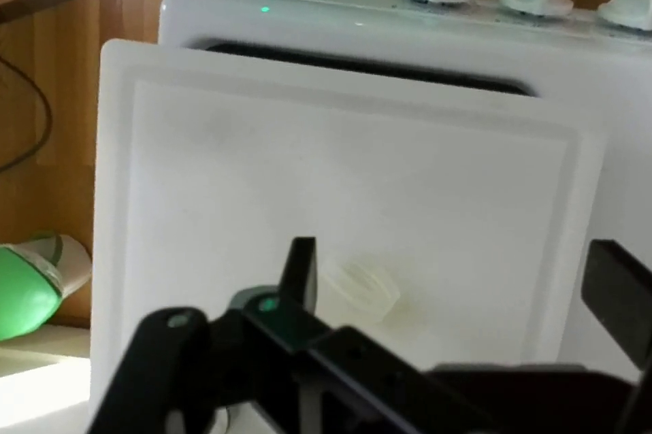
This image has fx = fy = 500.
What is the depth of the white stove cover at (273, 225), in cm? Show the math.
True size ≈ 28.8 cm
Endpoints: (95, 220), (585, 236)
Apparent size = √((585 - 95)² + (236 - 220)²) = 490 px
Distance = focal length × true size / apparent size = 500 × 28.8 / 490 = 29.4 cm
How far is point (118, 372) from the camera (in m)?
0.092
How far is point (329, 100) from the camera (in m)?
0.278
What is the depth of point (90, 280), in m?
1.397
